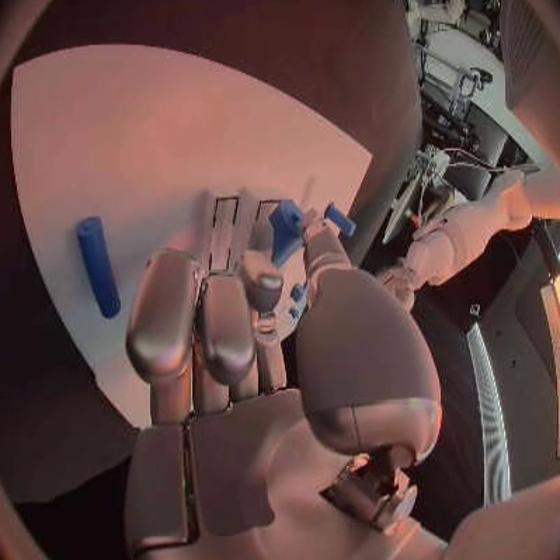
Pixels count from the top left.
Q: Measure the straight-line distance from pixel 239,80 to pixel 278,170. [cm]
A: 7.2
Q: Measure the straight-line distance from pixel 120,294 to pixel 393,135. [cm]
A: 46.2
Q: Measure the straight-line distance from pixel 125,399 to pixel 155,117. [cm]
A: 21.3
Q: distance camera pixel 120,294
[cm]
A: 10.4
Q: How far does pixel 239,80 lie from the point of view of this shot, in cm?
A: 9.0
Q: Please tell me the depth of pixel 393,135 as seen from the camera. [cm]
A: 29.9
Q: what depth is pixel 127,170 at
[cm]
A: 7.4
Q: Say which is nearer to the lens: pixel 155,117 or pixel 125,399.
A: pixel 155,117
